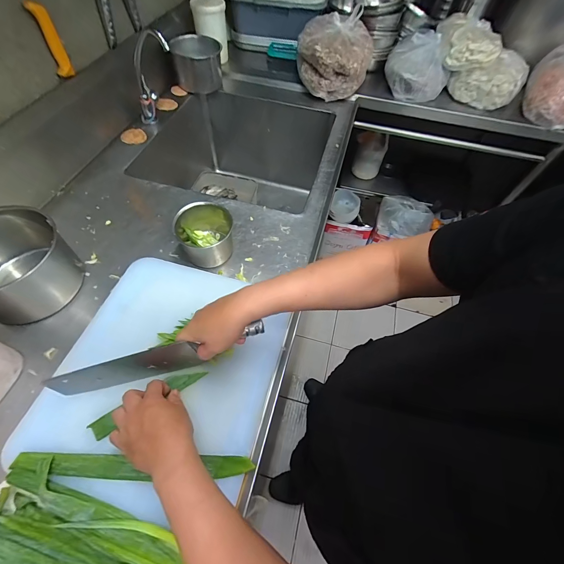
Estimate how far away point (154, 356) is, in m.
0.439
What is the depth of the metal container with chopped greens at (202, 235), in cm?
62.3
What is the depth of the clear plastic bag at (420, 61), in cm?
98.5
